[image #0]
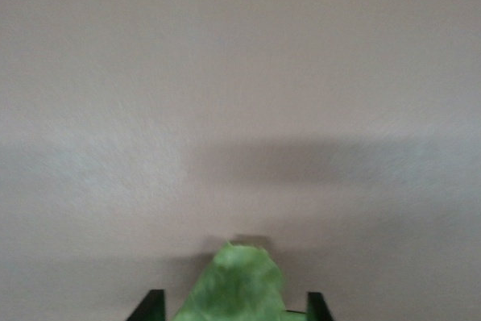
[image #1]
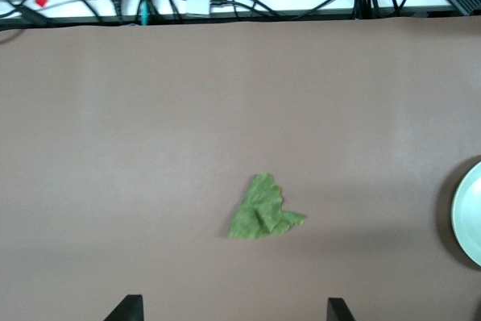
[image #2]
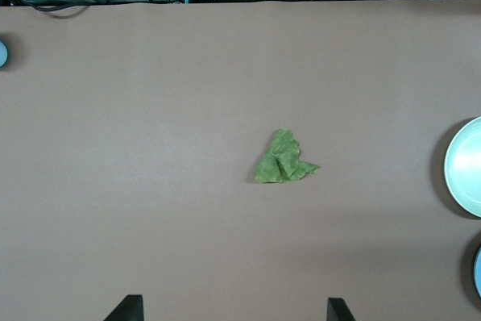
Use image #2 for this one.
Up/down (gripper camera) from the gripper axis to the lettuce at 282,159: Up.
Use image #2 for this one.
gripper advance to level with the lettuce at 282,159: 43.3 cm.
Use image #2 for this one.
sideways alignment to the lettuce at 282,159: Right 6.0 cm.
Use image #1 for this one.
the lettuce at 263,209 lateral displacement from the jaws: Right 2.2 cm.
